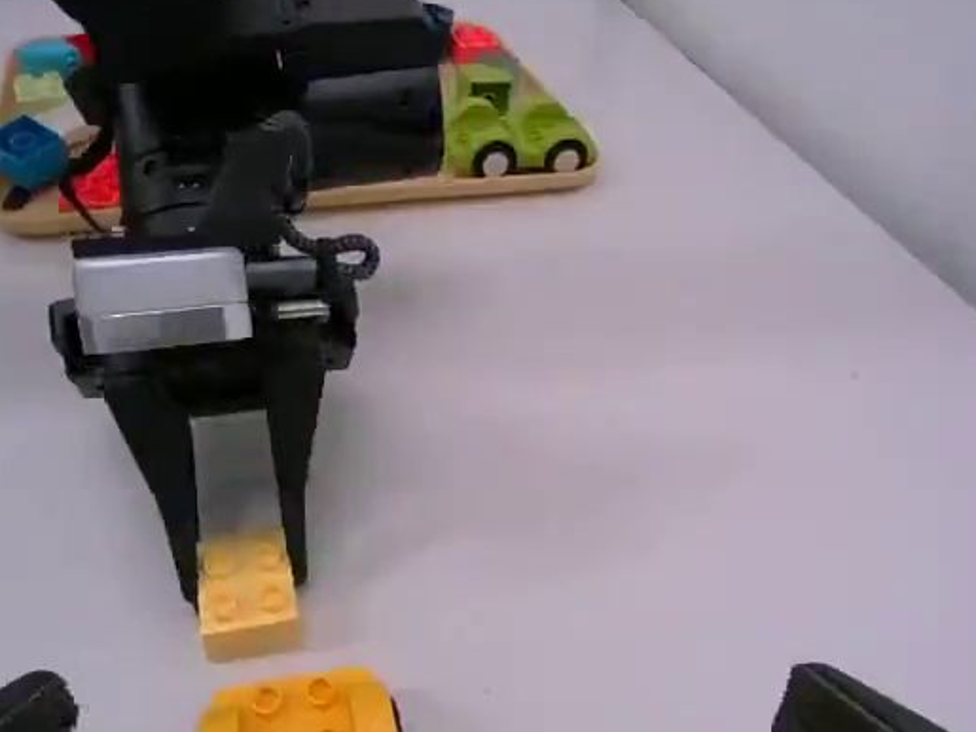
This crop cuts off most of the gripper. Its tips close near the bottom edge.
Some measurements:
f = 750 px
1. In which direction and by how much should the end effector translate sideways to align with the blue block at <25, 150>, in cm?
23 to the left
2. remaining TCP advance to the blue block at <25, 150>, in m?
0.37
